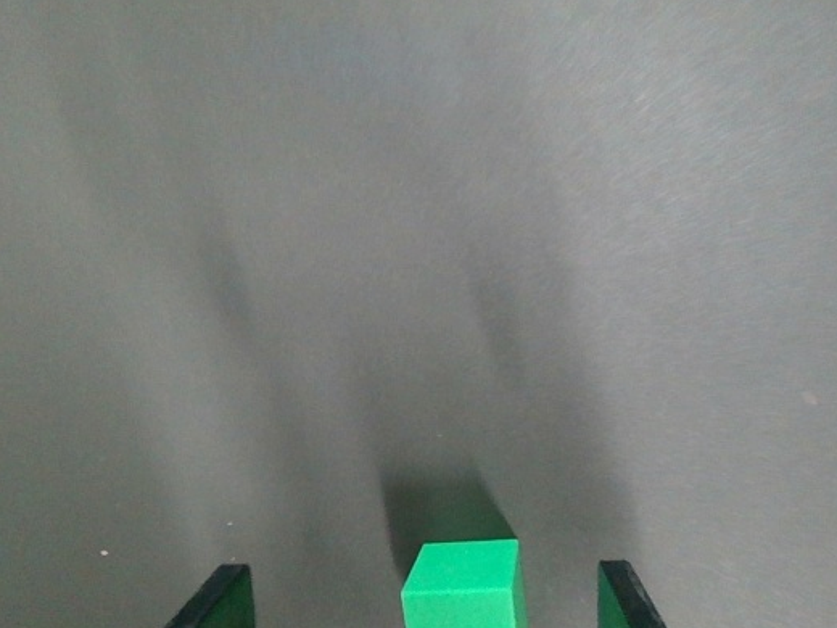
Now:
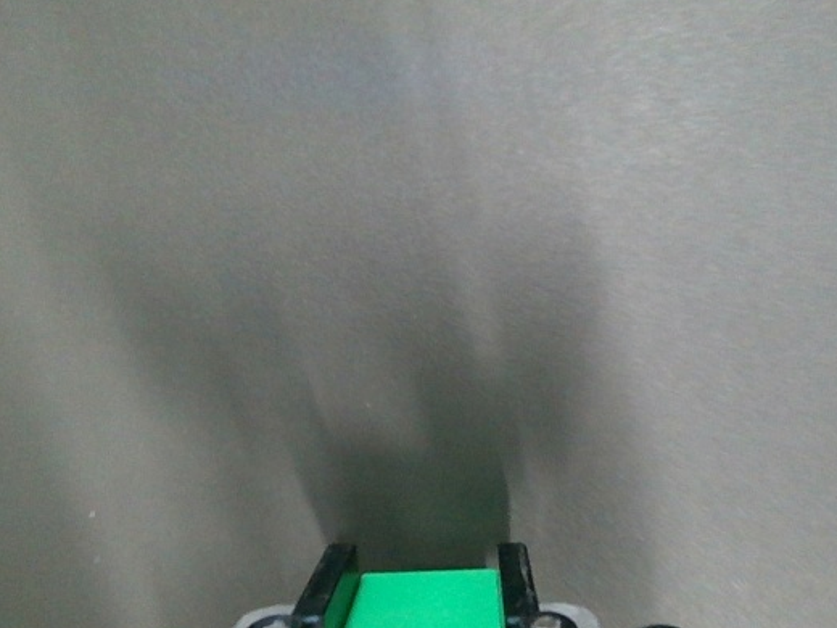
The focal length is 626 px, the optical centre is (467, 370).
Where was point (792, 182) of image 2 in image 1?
[751, 262]
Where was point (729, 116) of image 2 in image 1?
[702, 216]
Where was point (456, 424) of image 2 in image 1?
[506, 448]
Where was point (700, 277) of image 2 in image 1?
[686, 333]
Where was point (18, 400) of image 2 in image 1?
[176, 439]
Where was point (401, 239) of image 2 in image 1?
[462, 312]
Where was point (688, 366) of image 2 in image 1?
[680, 399]
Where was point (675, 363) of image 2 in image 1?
[670, 397]
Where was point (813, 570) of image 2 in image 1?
[785, 552]
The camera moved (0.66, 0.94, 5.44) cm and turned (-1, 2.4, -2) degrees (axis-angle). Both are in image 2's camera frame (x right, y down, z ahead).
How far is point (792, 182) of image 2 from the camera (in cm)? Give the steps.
Match in image 1: (751, 262)
Lens distortion: small
With the camera's turn undone = (751, 262) rotated by (1, -2.4, 2) degrees = (724, 262)
Shift in y = 262 − 182 = 80 px
Pixels from centre = 262 − 370 = -108 px
Depth = (focal length × move down − pixels from centre × move ahead) ÷ shift = (626 × 0.94 − (-108) × 5.44) ÷ 80 = (588.44 − (-587.52)) ÷ 80 = 1175.96 ÷ 80 = 14.7 cm
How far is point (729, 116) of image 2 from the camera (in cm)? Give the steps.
Match in image 1: (702, 216)
Lens distortion: small
With the camera's turn undone = (702, 216) rotated by (1, -2.4, 2) degrees = (679, 215)
Shift in y = 215 − 116 = 99 px
Pixels from centre = 215 − 370 = -155 px
Depth = (focal length × move down − pixels from centre × move ahead) ÷ shift = (626 × 0.94 − (-155) × 5.44) ÷ 99 = (588.44 − (-843.2)) ÷ 99 = 1431.64 ÷ 99 = 14.5 cm
